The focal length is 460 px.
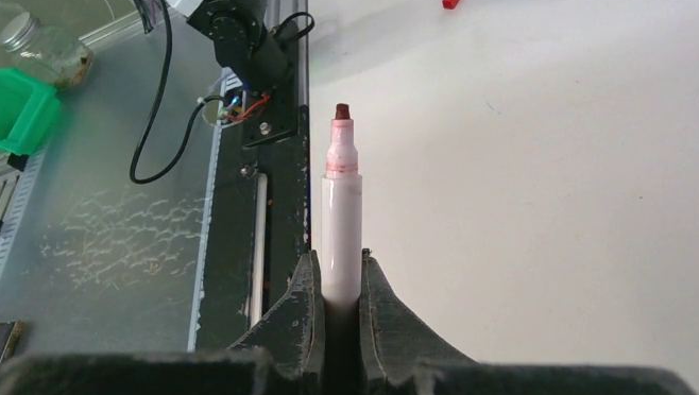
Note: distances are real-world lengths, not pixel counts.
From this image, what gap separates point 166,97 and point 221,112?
0.127 metres

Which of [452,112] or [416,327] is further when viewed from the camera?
[452,112]

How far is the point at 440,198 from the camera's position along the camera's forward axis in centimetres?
41.1

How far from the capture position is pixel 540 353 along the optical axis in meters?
0.318

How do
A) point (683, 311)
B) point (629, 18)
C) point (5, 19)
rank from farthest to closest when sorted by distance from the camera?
point (5, 19) > point (629, 18) > point (683, 311)

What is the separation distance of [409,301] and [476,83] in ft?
0.755

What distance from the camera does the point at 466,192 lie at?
0.404m

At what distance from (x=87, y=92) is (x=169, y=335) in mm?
515

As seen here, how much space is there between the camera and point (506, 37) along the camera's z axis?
0.476 metres

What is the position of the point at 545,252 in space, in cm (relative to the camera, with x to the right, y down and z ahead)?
(15.1, 4.2, 35.2)

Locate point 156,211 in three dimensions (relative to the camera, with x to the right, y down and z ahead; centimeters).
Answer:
(-23.0, 1.7, 54.5)

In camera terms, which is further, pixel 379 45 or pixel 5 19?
pixel 5 19

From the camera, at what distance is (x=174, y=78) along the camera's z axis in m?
0.680

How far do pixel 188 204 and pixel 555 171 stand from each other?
1.273 ft

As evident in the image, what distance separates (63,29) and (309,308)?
2.879 feet

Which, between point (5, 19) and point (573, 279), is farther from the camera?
point (5, 19)

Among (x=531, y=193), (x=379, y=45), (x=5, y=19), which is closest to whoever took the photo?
(x=531, y=193)

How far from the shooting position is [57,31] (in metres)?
0.760

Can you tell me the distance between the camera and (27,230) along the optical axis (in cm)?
63.3

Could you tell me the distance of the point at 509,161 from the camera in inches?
15.86

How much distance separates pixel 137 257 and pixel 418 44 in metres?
0.400

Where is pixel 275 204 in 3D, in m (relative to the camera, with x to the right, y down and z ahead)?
(-0.077, 0.008, 0.482)

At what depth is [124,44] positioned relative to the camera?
80.0 centimetres
